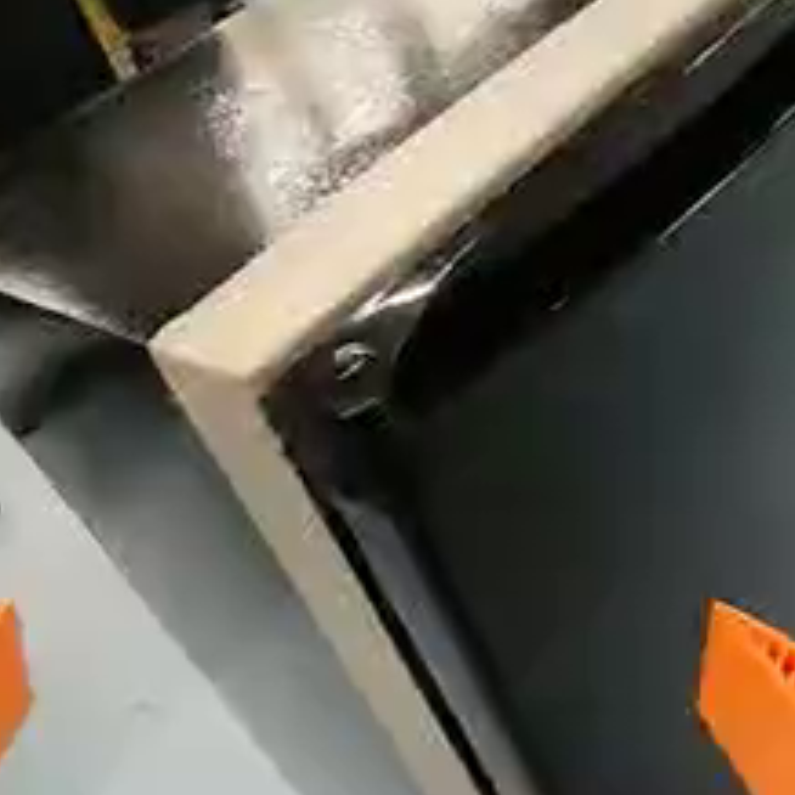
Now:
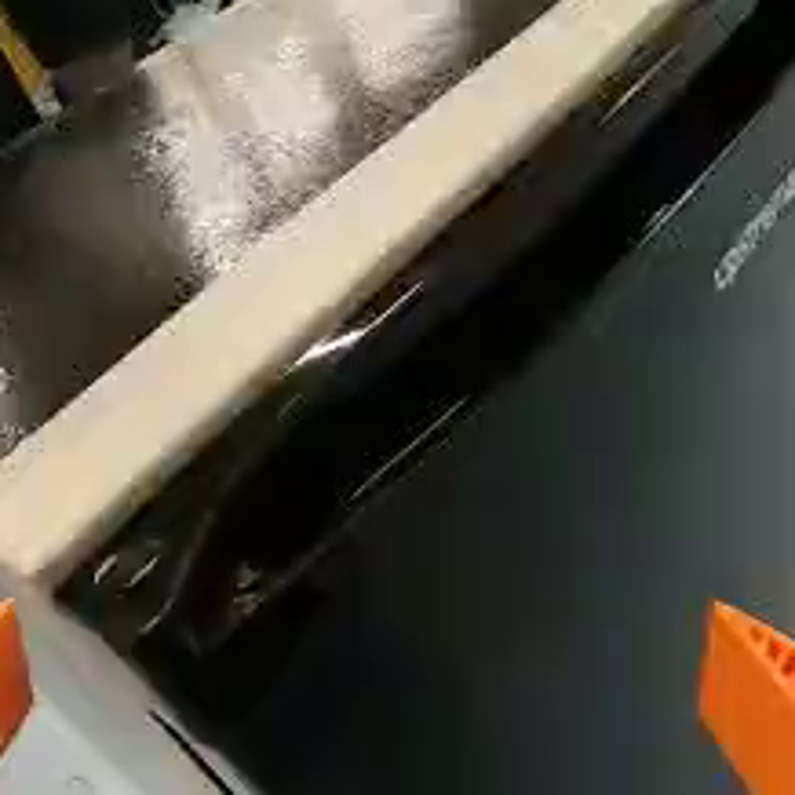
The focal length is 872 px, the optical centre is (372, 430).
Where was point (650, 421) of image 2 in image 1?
[769, 313]
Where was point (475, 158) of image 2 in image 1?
[617, 58]
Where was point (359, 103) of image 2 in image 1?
[491, 21]
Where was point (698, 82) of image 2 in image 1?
out of view
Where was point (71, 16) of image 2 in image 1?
out of view
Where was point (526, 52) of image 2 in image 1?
out of view
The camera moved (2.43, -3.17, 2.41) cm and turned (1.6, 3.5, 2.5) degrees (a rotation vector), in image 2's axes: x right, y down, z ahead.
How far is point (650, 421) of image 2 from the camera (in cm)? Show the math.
In image 1: (769, 313)
Lens distortion: small
Without the rotation = (769, 313) rotated by (-1.6, -3.5, -2.5) degrees = (700, 325)
Parallax in y = 325 - 421 = -96 px
Pixels from centre = 325 - 430 = -105 px
Depth = (focal length * move down - pixels from centre * move ahead) / parallax = (872 * (-3.17) - (-105) * 2.41) / (-96) = (-2764.24 - (-253.05)) / (-96) = -2511.19 / (-96) = 26.2 cm
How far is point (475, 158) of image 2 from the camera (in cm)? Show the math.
In image 1: (617, 58)
Lens distortion: small
Without the rotation = (617, 58) rotated by (-1.6, -3.5, -2.5) degrees = (543, 83)
Parallax in y = 83 - 158 = -75 px
Pixels from centre = 83 - 430 = -347 px
Depth = (focal length * move down - pixels from centre * move ahead) / parallax = (872 * (-3.17) - (-347) * 2.41) / (-75) = (-2764.24 - (-836.27)) / (-75) = -1927.97 / (-75) = 25.7 cm
